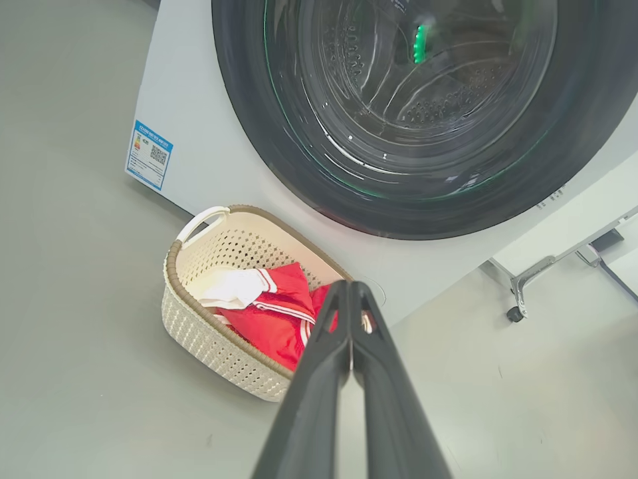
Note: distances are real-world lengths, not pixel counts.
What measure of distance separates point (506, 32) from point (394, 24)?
13.3cm

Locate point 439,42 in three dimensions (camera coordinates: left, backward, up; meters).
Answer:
(-0.150, -0.396, 0.244)

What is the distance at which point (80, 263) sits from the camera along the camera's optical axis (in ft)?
1.444

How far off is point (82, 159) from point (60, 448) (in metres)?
0.401

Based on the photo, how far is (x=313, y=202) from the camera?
1.588 ft

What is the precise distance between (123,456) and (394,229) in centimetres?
42.4

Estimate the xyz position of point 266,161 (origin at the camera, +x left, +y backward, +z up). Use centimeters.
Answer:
(7.3, -47.7, 11.1)

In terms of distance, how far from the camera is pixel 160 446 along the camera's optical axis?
383mm

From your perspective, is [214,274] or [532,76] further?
[214,274]

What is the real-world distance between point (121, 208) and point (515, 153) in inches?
22.14

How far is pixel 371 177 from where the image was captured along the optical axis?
17.81 inches

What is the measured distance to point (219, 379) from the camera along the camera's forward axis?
1.539 ft

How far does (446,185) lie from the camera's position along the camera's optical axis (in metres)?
0.420

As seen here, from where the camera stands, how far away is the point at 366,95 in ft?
1.467

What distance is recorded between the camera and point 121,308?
1.448 ft

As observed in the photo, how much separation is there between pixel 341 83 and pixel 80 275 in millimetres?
422

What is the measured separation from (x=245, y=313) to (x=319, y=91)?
316 millimetres

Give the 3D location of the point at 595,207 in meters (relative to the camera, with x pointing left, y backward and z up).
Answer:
(-0.859, -0.925, 0.100)

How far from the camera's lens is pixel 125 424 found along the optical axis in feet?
1.232
